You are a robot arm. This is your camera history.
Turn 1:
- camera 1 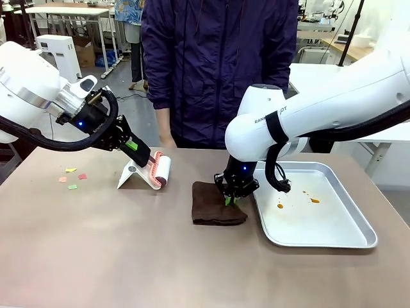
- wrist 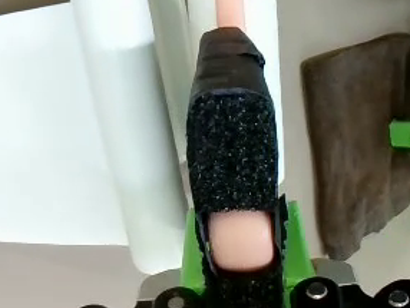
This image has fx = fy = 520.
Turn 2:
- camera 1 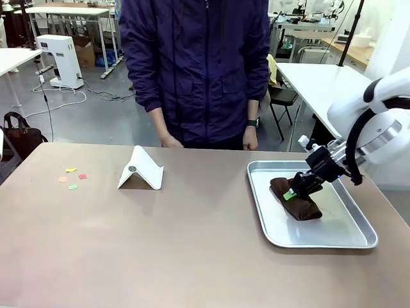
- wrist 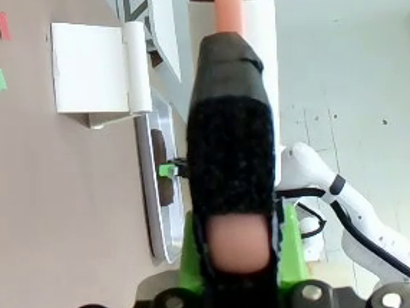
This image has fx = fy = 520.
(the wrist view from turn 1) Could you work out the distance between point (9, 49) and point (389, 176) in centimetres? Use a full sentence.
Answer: Point (9, 49) and point (389, 176) are 34.4 cm apart.
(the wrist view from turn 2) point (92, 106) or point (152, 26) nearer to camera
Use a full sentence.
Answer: Of the two, point (92, 106) and point (152, 26), the one nearest the camera is point (92, 106).
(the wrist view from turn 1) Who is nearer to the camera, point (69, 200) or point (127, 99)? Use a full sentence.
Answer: In the depth comparison of point (69, 200) and point (127, 99), the closer one is point (127, 99).
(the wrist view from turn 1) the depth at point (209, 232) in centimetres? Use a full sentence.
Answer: Point (209, 232) sits 10.8 cm from the camera.
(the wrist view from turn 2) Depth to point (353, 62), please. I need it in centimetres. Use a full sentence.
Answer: As far as I can tell, point (353, 62) is 389.9 cm from the camera.
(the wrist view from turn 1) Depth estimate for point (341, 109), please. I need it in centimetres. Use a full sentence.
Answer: The camera is separated from point (341, 109) by 37.3 cm.
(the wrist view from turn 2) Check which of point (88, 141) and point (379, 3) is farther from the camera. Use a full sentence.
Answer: From the camera's viewpoint, the farther of point (88, 141) and point (379, 3) is point (379, 3).
